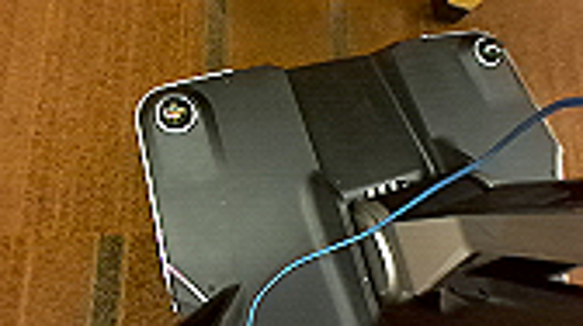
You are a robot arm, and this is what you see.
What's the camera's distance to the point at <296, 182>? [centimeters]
42.9 centimeters
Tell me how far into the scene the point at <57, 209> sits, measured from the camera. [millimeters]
634 millimeters
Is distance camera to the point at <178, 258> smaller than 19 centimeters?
No
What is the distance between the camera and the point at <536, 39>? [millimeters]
990 millimeters
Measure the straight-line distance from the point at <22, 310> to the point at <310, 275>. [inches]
23.2 inches
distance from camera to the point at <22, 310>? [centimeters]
59.7 centimeters
